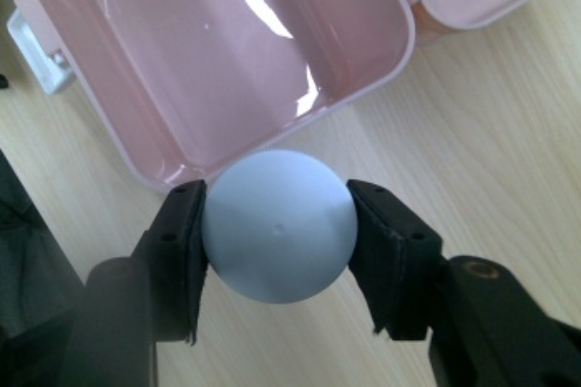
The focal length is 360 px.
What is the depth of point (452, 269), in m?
0.068
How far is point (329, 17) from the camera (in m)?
0.280
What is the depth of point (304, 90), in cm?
29.9
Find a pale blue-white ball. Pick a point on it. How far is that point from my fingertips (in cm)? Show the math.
Where the fingertips would meet: at (271, 215), depth ≈ 11.2 cm
Pale blue-white ball: at (279, 225), depth ≈ 9.1 cm
Ahead = object depth - fingertip depth = 9.1 - 11.2 = -2.1 cm
Right of the fingertips ≈ 0.0 cm
Down from the fingertips ≈ 0.1 cm
Distance = √(ahead² + right² + down²) = √((-2.1)² + 0.0² + 0.1²) = 2.1 cm
